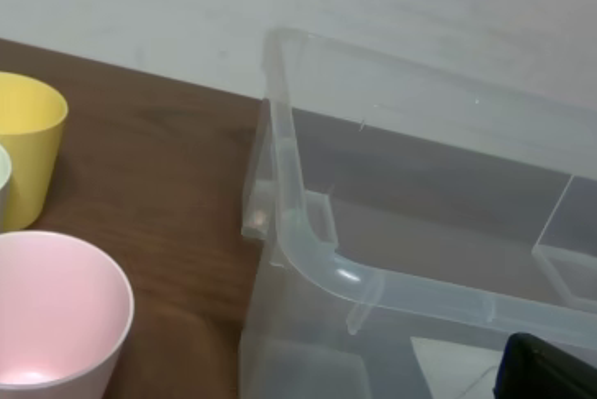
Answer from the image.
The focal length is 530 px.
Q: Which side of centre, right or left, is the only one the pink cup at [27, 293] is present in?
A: left
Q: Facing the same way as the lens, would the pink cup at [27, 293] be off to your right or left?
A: left
